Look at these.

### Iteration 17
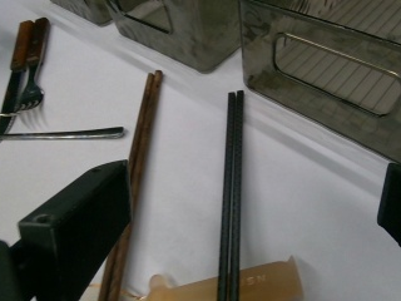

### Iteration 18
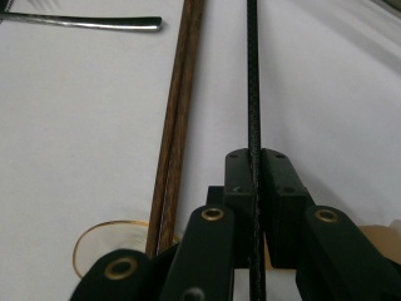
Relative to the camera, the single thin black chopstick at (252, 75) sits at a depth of 12 centimeters.
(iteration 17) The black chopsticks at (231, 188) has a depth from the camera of 18 centimeters.
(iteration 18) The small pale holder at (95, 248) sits 13 centimeters from the camera.
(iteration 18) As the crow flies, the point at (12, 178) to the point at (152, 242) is 9 centimeters.
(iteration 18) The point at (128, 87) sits 16 centimeters from the camera.
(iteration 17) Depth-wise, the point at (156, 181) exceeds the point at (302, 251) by 5 centimeters.
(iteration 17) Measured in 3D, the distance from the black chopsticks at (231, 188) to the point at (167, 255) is 6 centimeters.
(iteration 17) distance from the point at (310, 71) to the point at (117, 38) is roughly 22 centimeters
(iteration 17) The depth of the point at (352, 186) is 16 centimeters.
